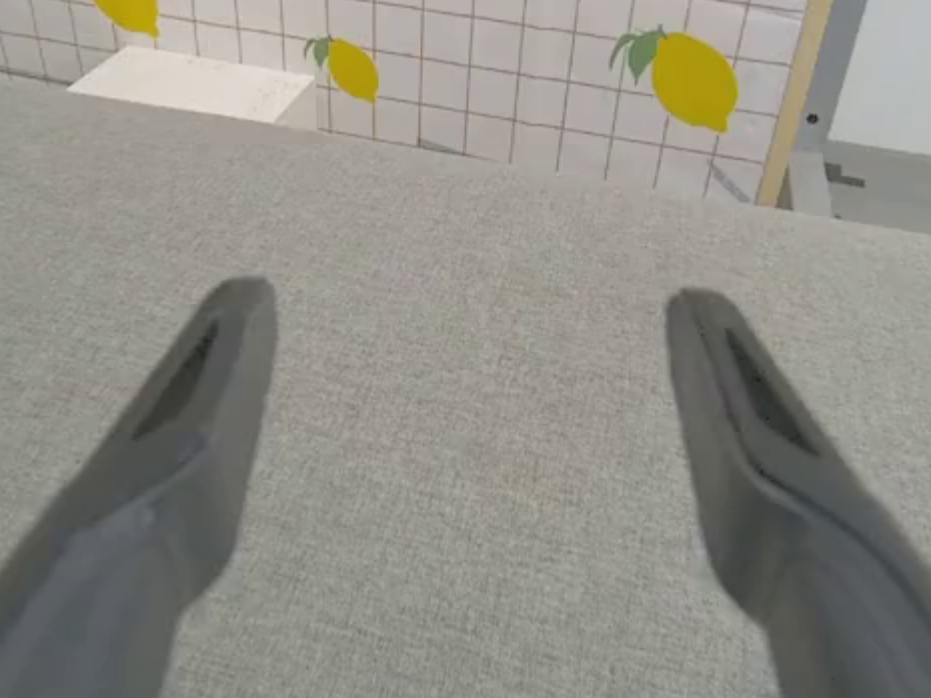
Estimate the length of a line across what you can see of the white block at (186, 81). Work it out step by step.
Actual span ≈ 23.8 cm
Endpoints: (96, 67), (315, 102)
Span in the image = √((315 - 96)² + (102 - 67)²) = 222 px
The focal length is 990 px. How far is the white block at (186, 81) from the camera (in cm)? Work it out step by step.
Distance from the camera = focal length · actual span / span in the image = 990 · 23.8 / 222 = 106.1 cm
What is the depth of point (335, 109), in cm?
103.3
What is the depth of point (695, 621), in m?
0.247
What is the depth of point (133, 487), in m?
0.083
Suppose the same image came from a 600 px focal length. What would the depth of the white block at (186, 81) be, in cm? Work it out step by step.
Distance from the camera = focal length · actual span / span in the image = 600 · 23.8 / 222 = 64.3 cm
